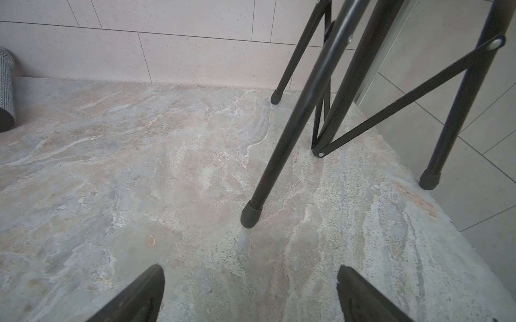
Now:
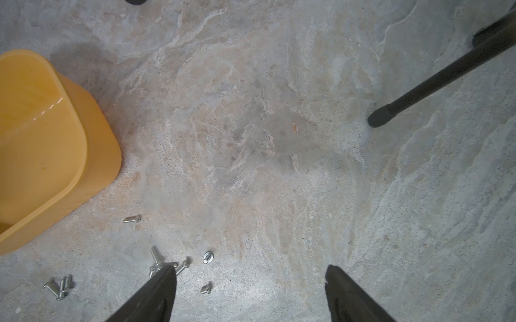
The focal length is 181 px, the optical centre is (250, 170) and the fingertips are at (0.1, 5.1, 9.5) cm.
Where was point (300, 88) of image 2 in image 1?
[164, 196]
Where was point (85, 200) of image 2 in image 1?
out of view
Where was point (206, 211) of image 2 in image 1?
out of view
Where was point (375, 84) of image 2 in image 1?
[245, 186]
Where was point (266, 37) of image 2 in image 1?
[136, 154]
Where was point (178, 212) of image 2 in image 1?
out of view
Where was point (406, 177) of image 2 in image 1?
[302, 288]
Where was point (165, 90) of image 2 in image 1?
out of view
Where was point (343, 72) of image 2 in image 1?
[212, 178]
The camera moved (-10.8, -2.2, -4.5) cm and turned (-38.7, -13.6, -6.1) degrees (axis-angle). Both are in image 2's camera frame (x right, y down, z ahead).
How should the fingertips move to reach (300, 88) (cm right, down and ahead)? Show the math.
Match in image 1: (164, 196)
Lens distortion: small
Without the rotation = (164, 196) rotated by (38.7, 13.6, 6.1) degrees = (209, 58)
Disparity in x = 209 - 300 = -91 px
Pixels from centre = 209 - 250 = -41 px
Depth = (focal length * move right - pixels from centre * move ahead) / disparity = (181 * (-10.8) - (-41) * (-4.5)) / (-91) = (-1954.8 - 184.5) / (-91) = -2139.3 / (-91) = 23.5 cm
Right of the camera: about 6.4 cm
Down from the camera: about -9.8 cm
From the fingertips = (right, down, depth) - fingertips = (6.4, -9.8, 23.5) - (0.1, 5.1, 9.5) = (6.3, -14.9, 14.0) cm
Would closing now pinch that exact spot? no
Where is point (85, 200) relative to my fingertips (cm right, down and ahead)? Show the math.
Match in image 1: out of view, so can't triangulate
Estimated depth: about 23.2 cm
Right of the camera: about -21.2 cm
Down from the camera: about 3.6 cm
From the fingertips = (right, down, depth) - fingertips = (-21.2, 3.6, 23.2) - (0.1, 5.1, 9.5) = (-21.3, -1.5, 13.7) cm
Would closing now pinch that exact spot? no
